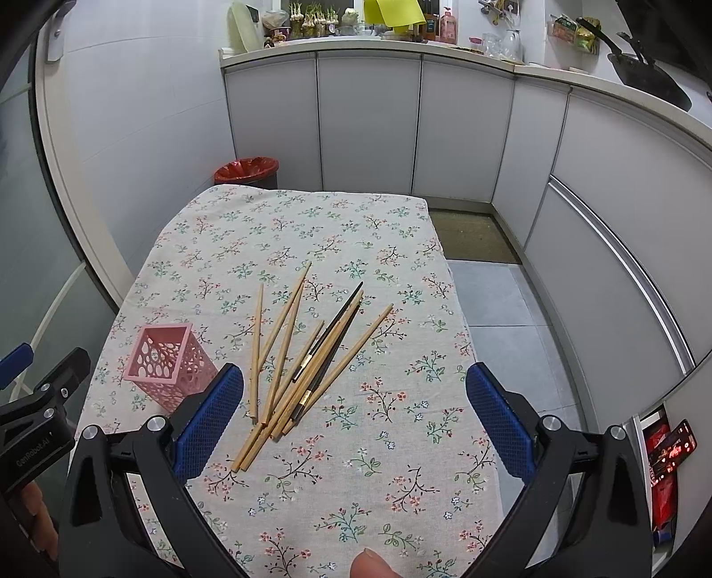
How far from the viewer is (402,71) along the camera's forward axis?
0.784 meters

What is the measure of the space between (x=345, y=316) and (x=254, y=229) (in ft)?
1.027

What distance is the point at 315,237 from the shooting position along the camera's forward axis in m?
0.532

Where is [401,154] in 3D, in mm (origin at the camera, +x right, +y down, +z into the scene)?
(190, -570, 1043)

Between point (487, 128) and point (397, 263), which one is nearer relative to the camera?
point (397, 263)

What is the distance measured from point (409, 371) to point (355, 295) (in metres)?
0.151

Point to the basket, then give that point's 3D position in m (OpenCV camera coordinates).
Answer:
(166,363), at (-0.246, 0.094, 0.286)

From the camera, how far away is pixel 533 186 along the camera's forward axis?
2.558 feet

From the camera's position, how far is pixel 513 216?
37.93 inches

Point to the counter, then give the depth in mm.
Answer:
(356, 249), 504 mm

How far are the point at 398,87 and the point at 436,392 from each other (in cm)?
105.0

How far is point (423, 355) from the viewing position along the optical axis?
1.131ft

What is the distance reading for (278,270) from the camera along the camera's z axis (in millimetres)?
467

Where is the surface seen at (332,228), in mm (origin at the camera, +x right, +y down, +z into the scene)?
(-49, -127, 553)

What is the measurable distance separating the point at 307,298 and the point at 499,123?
1.084 m

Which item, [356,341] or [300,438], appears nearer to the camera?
[300,438]

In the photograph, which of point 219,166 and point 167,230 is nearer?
point 167,230

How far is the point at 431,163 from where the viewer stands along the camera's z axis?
1.058m

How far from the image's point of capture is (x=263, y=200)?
2.106 feet
